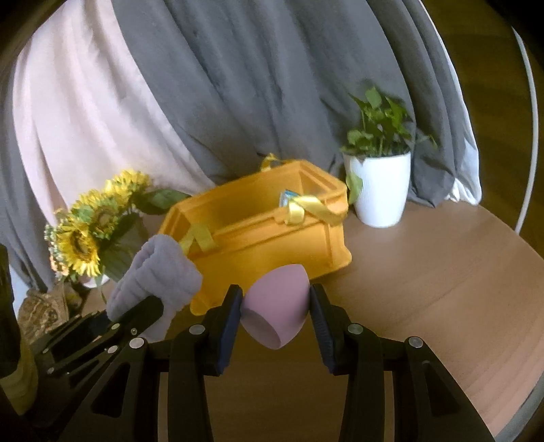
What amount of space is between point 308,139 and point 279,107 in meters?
0.089

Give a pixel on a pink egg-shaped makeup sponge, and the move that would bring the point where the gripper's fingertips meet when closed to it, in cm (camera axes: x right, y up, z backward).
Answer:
(277, 306), offset (0.0, 0.2, 3.3)

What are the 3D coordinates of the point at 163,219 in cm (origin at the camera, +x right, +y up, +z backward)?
(-28.0, 3.5, -47.0)

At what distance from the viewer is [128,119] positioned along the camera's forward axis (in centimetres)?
30.7

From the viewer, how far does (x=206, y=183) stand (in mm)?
495

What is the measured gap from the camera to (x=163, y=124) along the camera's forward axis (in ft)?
1.311

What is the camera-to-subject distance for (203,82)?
303 mm

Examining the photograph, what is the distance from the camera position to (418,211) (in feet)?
1.306

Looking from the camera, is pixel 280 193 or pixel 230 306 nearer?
pixel 230 306

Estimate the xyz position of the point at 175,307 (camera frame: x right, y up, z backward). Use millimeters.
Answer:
(-78, -58, -144)

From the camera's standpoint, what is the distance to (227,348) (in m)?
0.074

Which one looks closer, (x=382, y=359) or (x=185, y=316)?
(x=382, y=359)

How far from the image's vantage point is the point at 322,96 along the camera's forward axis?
0.421m

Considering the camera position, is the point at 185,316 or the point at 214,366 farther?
the point at 185,316

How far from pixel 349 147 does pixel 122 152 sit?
47.6cm

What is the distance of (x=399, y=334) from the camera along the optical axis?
216 mm

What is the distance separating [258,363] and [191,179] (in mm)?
401

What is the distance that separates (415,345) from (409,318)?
0.730ft
